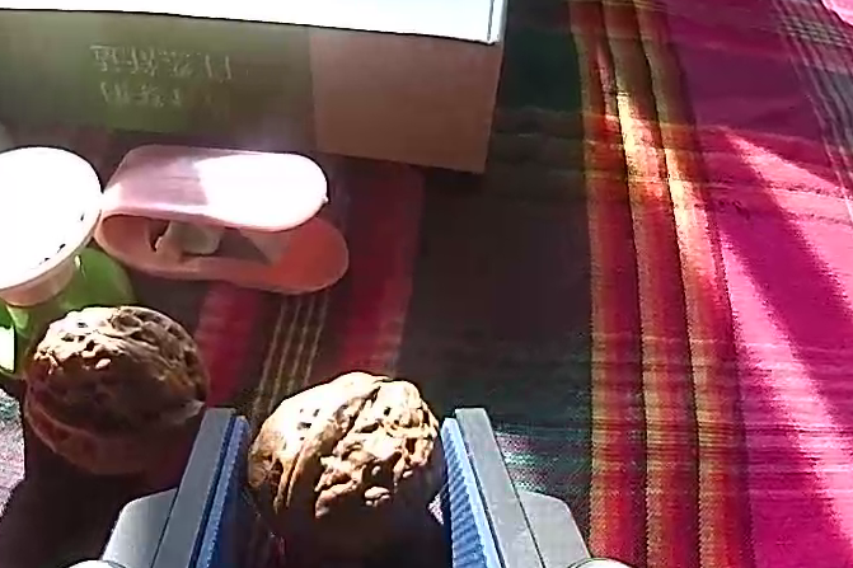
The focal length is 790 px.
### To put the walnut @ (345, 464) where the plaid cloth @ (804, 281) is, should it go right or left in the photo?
right

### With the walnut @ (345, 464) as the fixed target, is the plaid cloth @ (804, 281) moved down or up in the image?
down

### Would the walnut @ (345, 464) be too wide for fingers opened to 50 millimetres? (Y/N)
N

